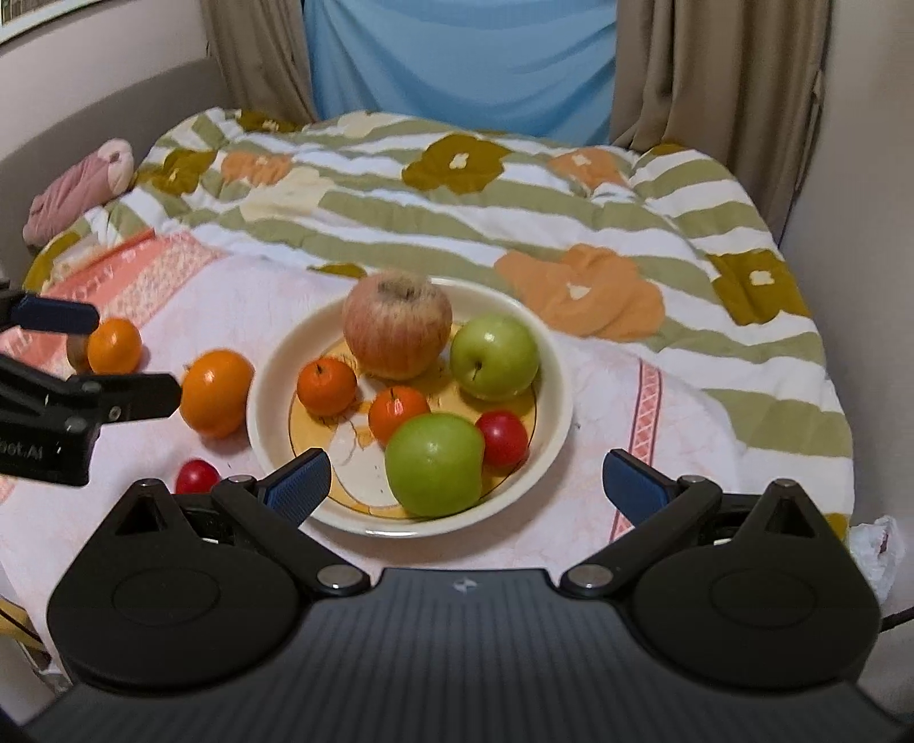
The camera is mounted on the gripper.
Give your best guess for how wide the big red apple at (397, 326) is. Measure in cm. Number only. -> 6.8
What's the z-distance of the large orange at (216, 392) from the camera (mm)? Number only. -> 231
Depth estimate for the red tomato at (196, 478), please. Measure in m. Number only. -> 0.211
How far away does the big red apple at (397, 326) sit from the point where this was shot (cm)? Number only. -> 24.5
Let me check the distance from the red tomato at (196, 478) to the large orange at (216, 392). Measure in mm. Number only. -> 55
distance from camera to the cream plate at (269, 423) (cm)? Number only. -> 24.2
